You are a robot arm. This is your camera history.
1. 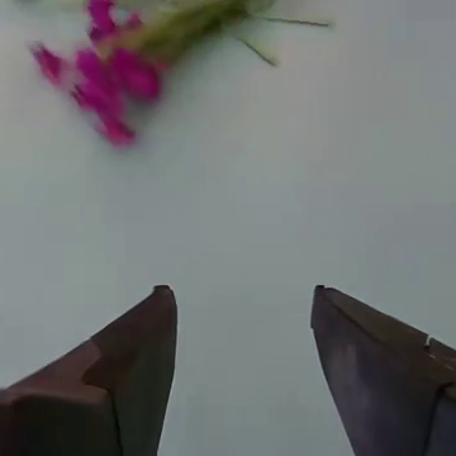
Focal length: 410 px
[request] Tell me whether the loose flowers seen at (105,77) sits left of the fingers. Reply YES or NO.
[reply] YES
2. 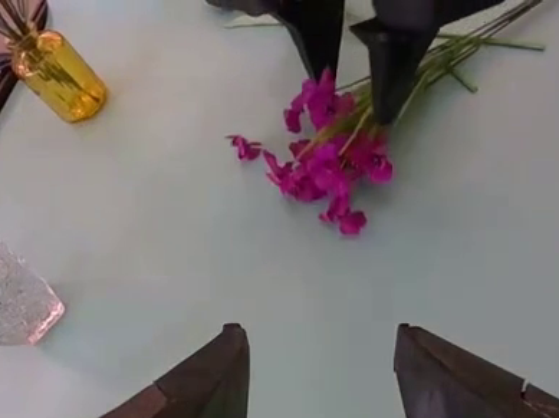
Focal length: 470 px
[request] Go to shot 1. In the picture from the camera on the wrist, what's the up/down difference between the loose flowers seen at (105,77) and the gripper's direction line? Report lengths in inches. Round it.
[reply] 2 inches up
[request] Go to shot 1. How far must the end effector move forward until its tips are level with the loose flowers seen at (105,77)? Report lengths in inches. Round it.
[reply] 9 inches
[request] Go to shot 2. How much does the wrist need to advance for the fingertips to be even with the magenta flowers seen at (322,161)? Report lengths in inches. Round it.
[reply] 9 inches
